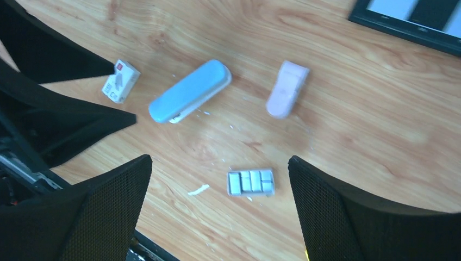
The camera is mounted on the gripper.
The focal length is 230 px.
How far ahead of the fingertips, along the gripper's axis, is the pale blue stapler seen at column 191, row 91 (millimeters)? Number only. 126
Need to know: does aligning with the pale blue stapler seen at column 191, row 91 require a leftward move of the jaws? yes
